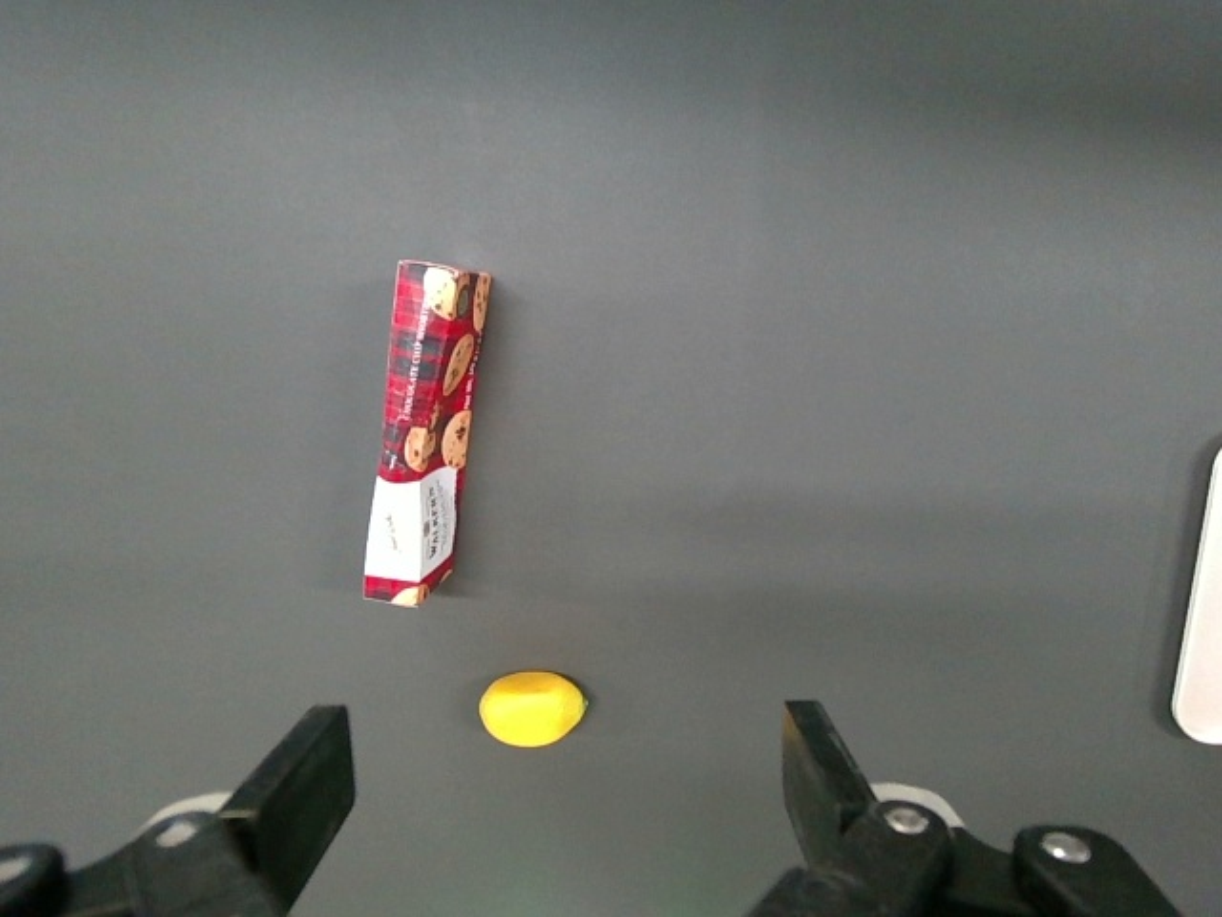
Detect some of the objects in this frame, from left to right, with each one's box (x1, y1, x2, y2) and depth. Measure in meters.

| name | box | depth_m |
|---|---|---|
| red cookie box | [363, 260, 491, 606] | 0.462 |
| yellow lemon | [479, 671, 588, 747] | 0.562 |

